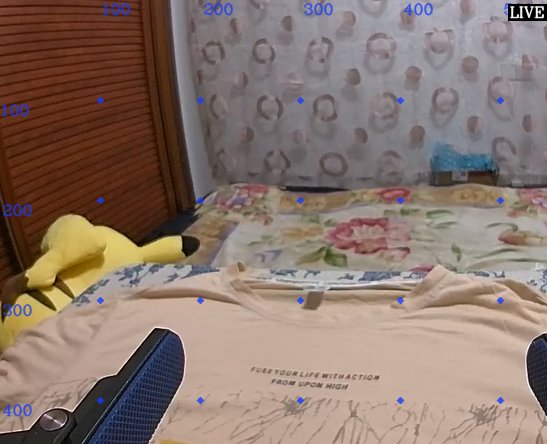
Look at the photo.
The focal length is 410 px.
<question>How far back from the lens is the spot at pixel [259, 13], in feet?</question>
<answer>6.9 feet.</answer>
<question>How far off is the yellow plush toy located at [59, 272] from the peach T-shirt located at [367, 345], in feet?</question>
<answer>2.1 feet.</answer>
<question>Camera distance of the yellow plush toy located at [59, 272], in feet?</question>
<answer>2.4 feet.</answer>
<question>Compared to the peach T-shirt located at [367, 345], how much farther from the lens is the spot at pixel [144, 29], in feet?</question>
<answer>3.2 feet.</answer>
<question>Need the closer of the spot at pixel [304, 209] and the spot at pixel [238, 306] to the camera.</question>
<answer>The spot at pixel [238, 306].</answer>
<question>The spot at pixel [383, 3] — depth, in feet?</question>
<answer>6.1 feet.</answer>
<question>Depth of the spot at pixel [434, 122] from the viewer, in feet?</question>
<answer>6.5 feet.</answer>
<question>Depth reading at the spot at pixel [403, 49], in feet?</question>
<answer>6.3 feet.</answer>
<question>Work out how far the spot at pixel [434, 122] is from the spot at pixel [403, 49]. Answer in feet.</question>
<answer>1.4 feet.</answer>
